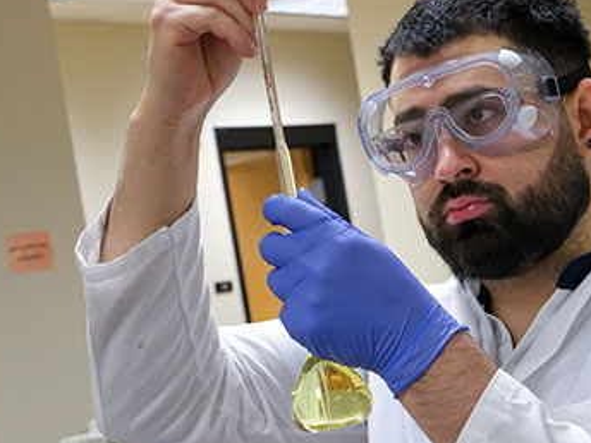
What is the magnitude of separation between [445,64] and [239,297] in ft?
18.8

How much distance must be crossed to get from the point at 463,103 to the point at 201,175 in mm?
5540

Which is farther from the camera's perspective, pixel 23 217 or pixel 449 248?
pixel 23 217

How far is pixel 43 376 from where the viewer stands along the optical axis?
11.9ft

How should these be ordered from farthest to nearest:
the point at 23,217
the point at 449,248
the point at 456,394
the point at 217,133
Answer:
the point at 217,133
the point at 23,217
the point at 449,248
the point at 456,394

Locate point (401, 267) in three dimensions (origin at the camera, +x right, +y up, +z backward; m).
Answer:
(0.10, -0.04, -1.14)

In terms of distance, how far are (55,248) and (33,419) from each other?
1.74 feet

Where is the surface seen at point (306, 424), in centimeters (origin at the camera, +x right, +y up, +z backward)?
(1, -20, -117)

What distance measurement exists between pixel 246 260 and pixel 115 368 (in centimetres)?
620

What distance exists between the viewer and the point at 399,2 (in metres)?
5.83

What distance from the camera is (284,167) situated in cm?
124

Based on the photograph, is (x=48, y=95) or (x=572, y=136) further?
(x=48, y=95)

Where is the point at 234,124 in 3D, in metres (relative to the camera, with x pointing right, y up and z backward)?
(-0.37, 0.60, -7.24)

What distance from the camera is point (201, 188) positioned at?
6955 mm

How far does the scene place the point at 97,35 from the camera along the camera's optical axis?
6555mm

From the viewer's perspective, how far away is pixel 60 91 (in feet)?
12.5

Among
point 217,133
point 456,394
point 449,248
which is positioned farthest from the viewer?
point 217,133

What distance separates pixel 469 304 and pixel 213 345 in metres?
0.34

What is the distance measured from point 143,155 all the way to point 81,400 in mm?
2498

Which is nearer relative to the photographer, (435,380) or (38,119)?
(435,380)

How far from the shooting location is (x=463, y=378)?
1.05 meters

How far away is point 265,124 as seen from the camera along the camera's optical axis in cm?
750

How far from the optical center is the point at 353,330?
44.0 inches
